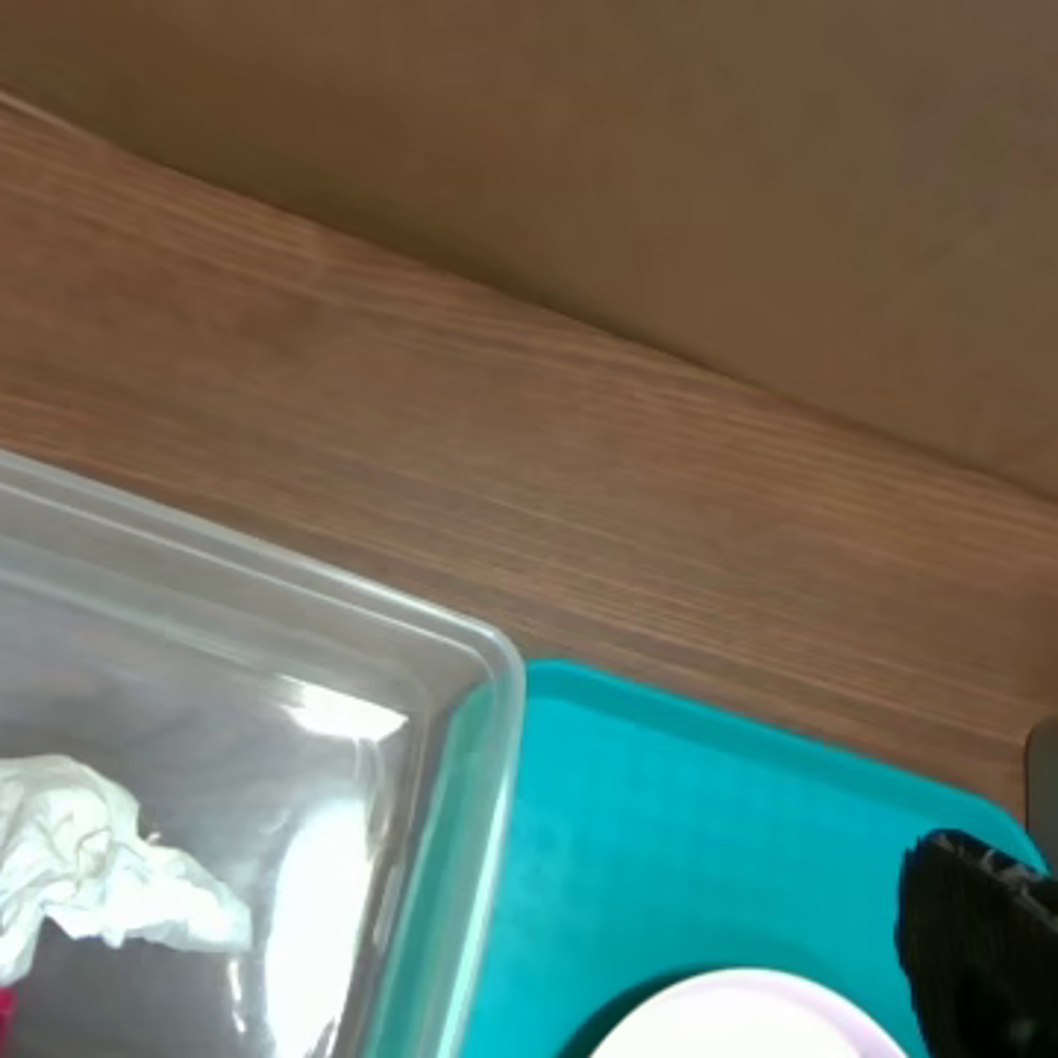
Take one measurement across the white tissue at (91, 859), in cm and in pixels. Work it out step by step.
Real span ≈ 5.8 cm
Edge pixels: (78, 763), (102, 937)
Apparent span = √((102 - 78)² + (937 - 763)²) = 176 px
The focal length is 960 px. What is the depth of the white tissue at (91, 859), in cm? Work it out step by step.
Depth = focal length · real span / apparent span = 960 · 5.8 / 176 = 31.6 cm
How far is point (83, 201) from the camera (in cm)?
46.4
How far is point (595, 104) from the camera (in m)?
0.39
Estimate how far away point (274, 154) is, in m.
0.47
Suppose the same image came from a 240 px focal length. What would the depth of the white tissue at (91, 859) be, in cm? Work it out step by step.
Depth = focal length · real span / apparent span = 240 · 5.8 / 176 = 7.9 cm
